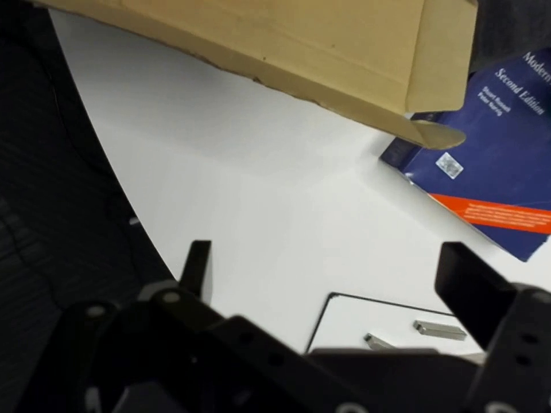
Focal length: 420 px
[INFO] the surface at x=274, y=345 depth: 9 cm
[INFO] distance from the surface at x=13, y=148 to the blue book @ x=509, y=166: 115 cm
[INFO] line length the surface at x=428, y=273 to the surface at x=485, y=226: 8 cm
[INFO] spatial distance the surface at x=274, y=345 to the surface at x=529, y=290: 8 cm
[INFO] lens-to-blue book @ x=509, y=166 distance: 40 cm
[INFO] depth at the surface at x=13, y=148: 108 cm
